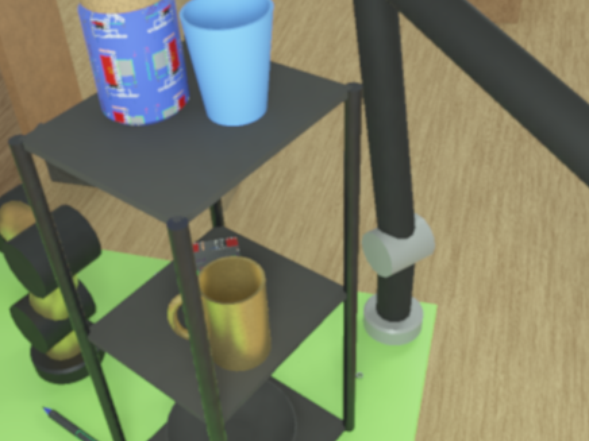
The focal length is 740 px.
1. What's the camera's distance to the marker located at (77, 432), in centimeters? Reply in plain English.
About 104.2 centimetres.
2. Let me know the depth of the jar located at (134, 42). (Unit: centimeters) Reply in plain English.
Roughly 61.1 centimetres.
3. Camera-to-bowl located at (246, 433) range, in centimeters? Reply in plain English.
103.8 centimetres, roughly.
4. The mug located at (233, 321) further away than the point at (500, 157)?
nope
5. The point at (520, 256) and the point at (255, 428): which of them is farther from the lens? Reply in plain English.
Farther: the point at (520, 256)
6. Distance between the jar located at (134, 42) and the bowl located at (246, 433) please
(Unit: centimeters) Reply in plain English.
About 62.4 centimetres apart.
